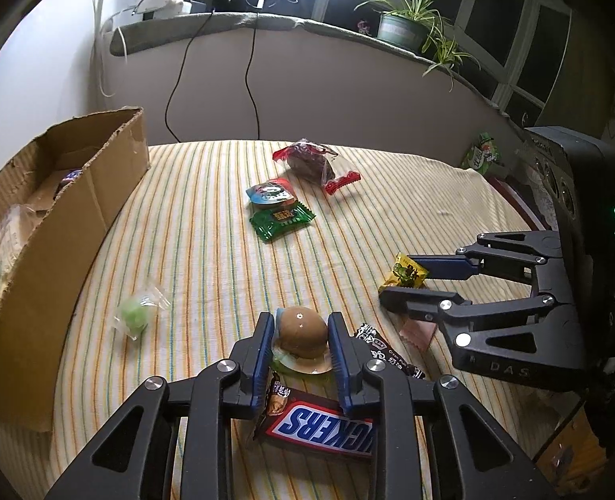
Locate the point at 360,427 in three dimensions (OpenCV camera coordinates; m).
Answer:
(0.023, 0.075, 0.082)

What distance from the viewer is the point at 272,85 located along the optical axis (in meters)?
0.462

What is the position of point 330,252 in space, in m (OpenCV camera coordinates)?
(0.016, 0.002, 0.175)

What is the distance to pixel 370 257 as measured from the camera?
0.180 m

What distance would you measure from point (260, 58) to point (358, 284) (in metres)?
0.517

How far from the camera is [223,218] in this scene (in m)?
0.173

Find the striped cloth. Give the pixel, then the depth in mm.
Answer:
[211,239], 158 mm

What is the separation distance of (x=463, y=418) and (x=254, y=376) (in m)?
0.069

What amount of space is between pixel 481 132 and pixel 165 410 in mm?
1059

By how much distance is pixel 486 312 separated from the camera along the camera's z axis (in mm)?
90

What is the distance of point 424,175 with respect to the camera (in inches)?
11.92

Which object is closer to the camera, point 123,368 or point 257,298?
point 123,368

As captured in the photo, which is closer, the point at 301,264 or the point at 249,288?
the point at 249,288

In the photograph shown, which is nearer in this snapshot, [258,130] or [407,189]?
[407,189]

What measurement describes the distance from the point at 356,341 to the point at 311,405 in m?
0.033

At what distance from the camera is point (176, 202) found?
17.3 cm

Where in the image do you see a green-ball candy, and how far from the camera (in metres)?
(136, 310), 0.102 metres

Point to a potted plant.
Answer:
[405,27]

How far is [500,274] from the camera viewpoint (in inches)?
4.92

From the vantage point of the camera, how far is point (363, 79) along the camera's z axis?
491 millimetres

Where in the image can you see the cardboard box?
(48, 247)

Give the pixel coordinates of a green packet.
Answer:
(280, 221)

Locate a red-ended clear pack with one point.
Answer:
[312,163]
